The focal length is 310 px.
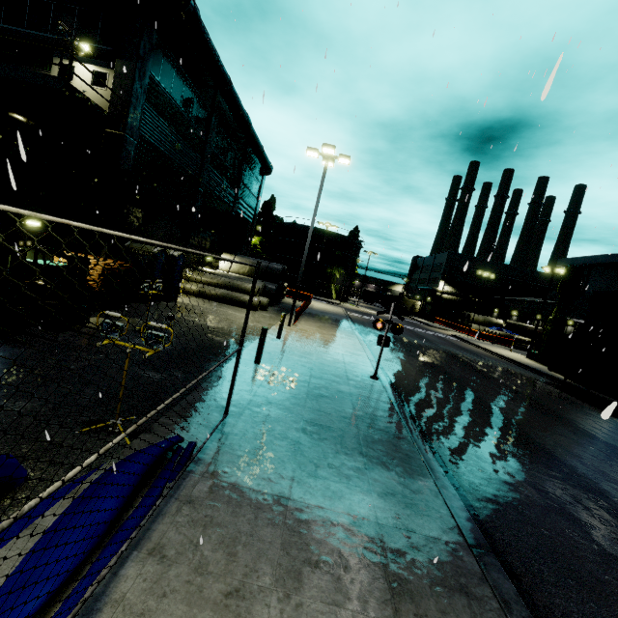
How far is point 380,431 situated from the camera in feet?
23.2

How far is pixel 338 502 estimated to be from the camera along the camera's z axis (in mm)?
4434

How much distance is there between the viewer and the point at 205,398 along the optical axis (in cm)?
665

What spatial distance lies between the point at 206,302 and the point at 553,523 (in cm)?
1911

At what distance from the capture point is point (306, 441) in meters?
5.87

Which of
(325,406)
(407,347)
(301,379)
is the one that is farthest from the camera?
(407,347)

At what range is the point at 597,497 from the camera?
6.93 metres

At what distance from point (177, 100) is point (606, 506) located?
23984 millimetres

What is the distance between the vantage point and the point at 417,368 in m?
16.2

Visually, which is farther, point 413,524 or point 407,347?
point 407,347

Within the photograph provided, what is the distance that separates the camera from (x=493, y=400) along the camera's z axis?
43.8ft

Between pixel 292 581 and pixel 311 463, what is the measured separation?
208 cm

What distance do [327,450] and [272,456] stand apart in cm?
113

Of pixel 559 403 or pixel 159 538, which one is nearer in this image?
pixel 159 538

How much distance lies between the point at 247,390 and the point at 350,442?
9.13 ft

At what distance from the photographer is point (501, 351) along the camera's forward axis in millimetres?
33781

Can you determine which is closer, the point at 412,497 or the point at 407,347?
the point at 412,497

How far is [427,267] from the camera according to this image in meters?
75.8

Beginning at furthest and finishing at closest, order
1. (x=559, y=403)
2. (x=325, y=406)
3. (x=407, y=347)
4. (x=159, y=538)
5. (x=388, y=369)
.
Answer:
(x=407, y=347) > (x=559, y=403) > (x=388, y=369) > (x=325, y=406) > (x=159, y=538)

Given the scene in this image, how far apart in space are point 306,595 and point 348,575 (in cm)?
55

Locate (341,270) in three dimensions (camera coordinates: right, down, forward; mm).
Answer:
(6075, -7163, 58031)

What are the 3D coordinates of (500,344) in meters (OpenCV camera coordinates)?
(27.62, 5.08, 44.53)

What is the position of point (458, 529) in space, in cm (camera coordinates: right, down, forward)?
(216, 319, 446)
